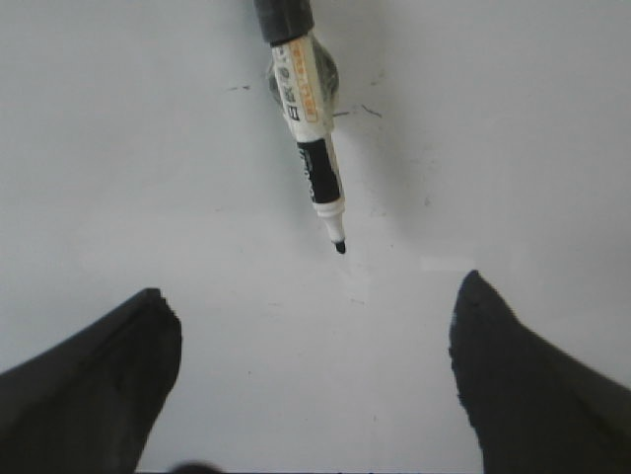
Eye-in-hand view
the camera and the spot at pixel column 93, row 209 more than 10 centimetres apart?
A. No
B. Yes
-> B.
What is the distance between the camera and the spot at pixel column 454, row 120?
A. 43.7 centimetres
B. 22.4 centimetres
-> B.
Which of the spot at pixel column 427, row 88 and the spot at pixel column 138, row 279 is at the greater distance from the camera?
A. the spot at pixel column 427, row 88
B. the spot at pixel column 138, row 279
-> B.
